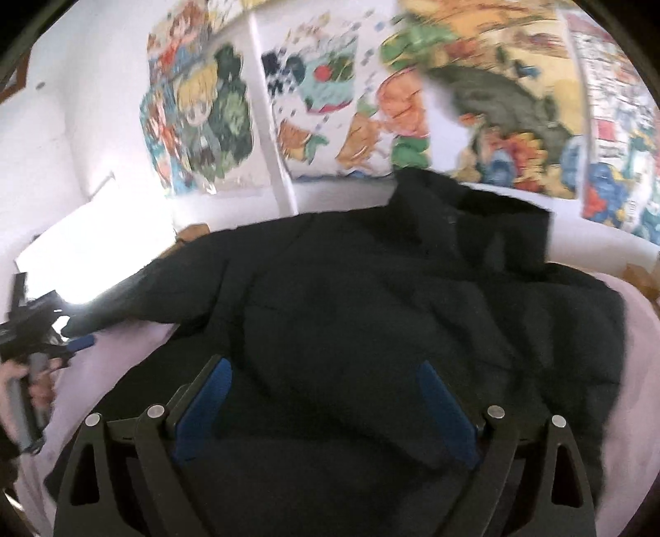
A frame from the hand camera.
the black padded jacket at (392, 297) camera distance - 24.0 cm
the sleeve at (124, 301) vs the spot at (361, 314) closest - the spot at (361, 314)
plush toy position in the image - no plush toy visible
